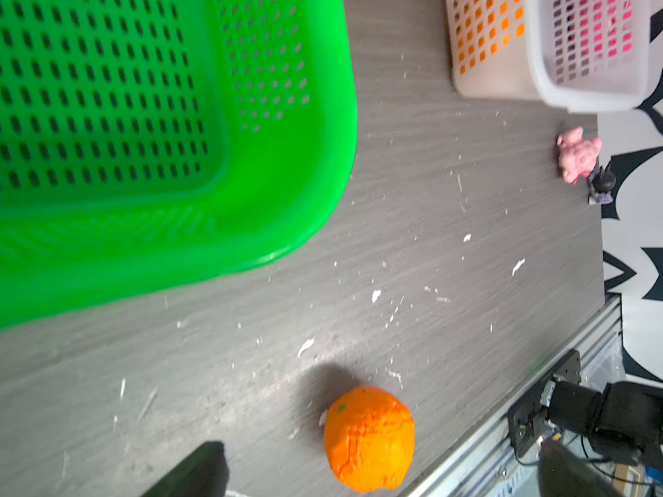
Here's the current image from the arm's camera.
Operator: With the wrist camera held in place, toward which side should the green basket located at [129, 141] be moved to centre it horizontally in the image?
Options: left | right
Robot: right
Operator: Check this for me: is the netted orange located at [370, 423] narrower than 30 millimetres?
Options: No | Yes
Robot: No
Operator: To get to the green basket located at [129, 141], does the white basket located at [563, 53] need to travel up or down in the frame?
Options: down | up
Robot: down
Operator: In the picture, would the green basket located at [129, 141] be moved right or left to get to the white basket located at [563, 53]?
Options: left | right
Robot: right
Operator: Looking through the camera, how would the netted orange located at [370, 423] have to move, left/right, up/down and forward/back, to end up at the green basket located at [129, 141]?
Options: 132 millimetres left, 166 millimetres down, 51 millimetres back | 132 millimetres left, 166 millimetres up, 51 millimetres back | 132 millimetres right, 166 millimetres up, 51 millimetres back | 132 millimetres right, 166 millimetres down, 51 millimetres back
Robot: 132 millimetres left, 166 millimetres up, 51 millimetres back
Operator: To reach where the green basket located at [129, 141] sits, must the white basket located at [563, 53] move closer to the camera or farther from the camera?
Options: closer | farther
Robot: closer
